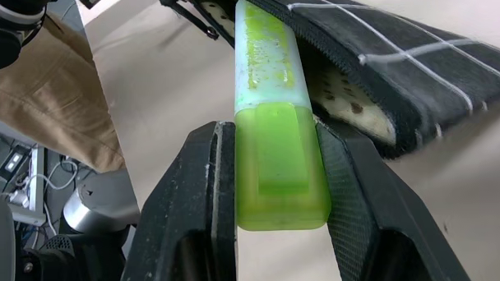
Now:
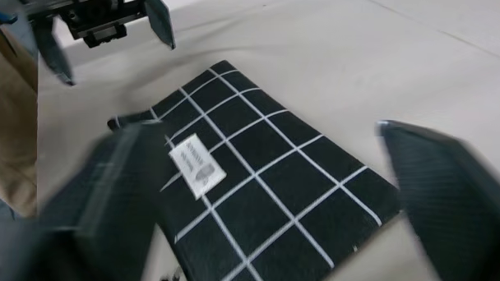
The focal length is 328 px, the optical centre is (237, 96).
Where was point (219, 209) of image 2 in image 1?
hidden
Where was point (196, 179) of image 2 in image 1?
hidden
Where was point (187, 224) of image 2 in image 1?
hidden
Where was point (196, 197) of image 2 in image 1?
hidden
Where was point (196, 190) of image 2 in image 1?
hidden
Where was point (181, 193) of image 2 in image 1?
hidden
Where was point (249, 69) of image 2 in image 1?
out of view
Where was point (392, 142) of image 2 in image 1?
on the gripper
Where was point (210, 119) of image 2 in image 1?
hidden
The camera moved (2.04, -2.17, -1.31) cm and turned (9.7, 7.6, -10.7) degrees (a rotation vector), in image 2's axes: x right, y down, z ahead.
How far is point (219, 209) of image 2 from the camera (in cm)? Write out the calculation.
Match in image 1: hidden, so can't triangulate
Depth by eye ≈ 20.9 cm
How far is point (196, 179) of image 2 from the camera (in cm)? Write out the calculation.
Match in image 1: hidden, so can't triangulate
Depth by eye ≈ 23.2 cm
